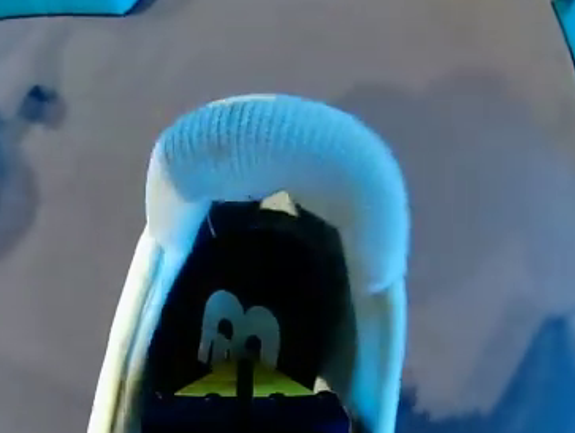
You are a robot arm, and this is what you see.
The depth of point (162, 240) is 7 cm.
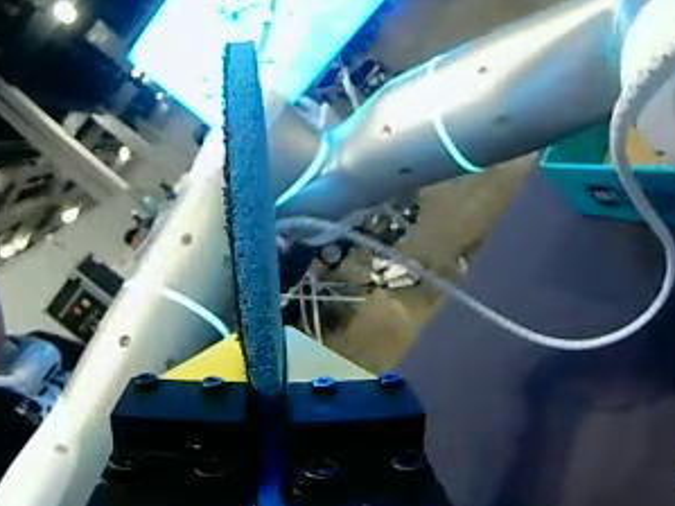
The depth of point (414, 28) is 543 cm.
